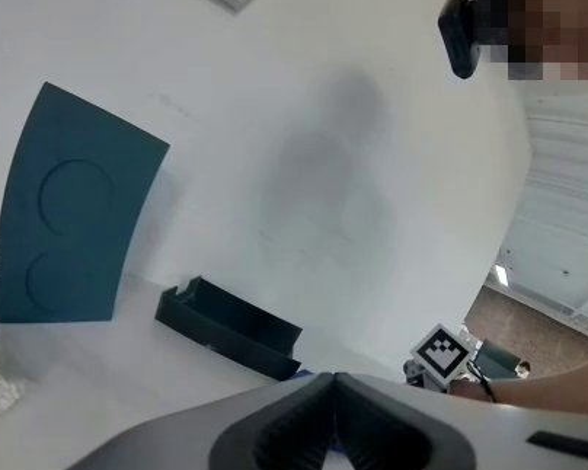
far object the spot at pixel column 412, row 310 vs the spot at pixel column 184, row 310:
The spot at pixel column 412, row 310.
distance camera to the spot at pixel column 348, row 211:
55.7 centimetres.
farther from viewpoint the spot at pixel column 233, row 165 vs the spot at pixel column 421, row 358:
The spot at pixel column 233, row 165.
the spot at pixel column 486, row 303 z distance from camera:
350.6 centimetres.
